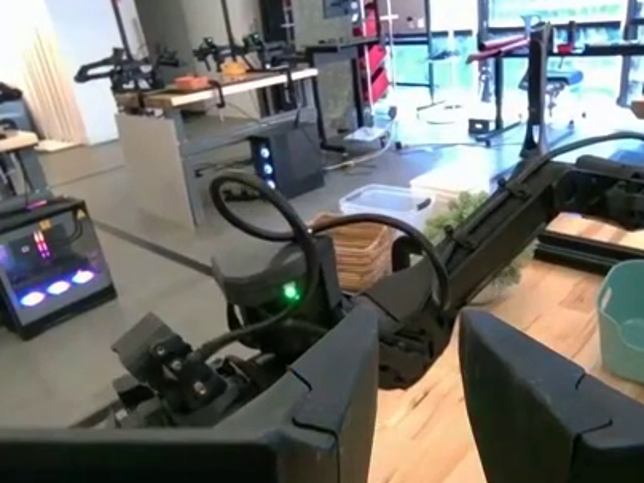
camera-nearest of the surface at (467, 125) and the surface at (281, 265): The surface at (281, 265).
camera-nearest of the surface at (85, 192) and the surface at (423, 424): The surface at (423, 424).
camera-nearest of the surface at (276, 297) and the surface at (69, 179): The surface at (276, 297).
d(the surface at (276, 297), the surface at (281, 265)): 2.1 cm.
viewer distance to the surface at (402, 345): 36.1 cm.
3D dist the surface at (85, 192) to the surface at (402, 345): 475.4 cm.
